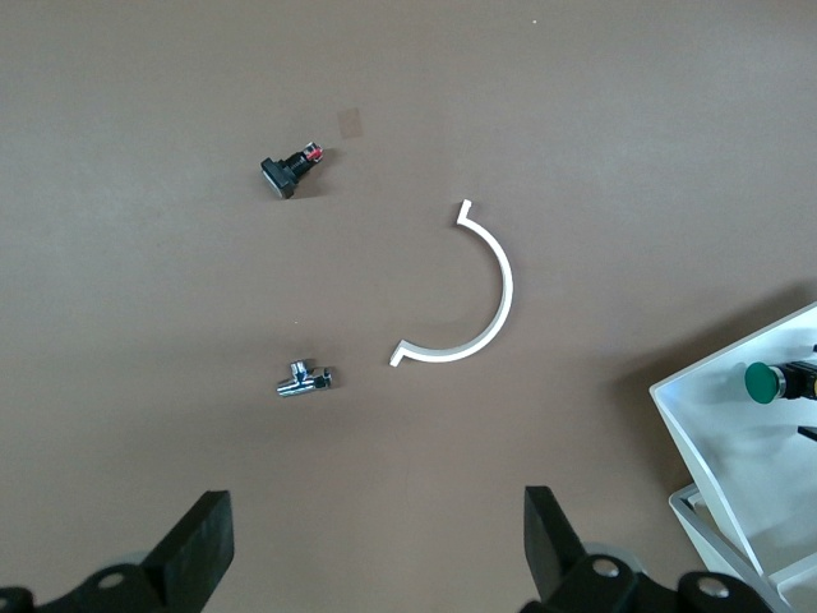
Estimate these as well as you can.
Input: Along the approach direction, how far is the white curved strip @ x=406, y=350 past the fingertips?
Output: 37.8 cm
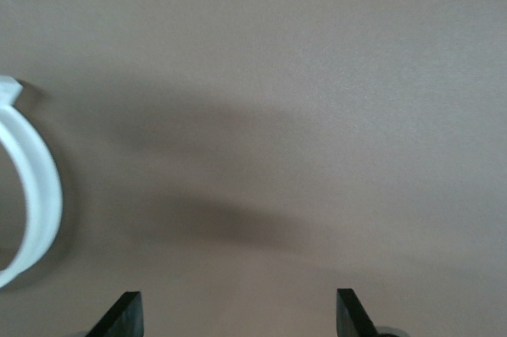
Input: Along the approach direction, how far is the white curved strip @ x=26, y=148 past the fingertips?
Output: 5.9 cm
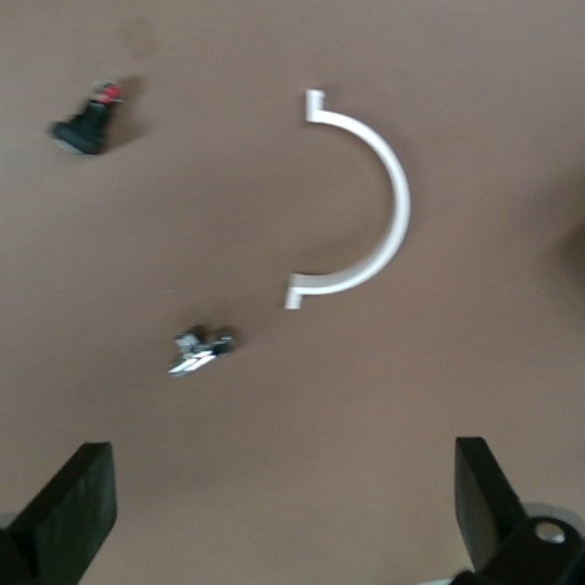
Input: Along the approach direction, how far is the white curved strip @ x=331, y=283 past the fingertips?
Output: 35.8 cm
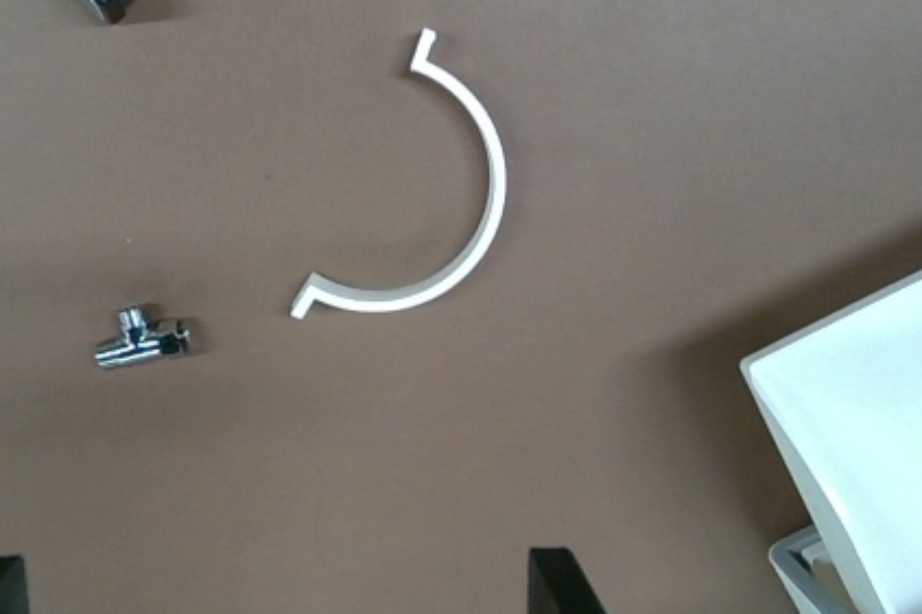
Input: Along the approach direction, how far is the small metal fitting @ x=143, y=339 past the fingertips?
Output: 37.9 cm
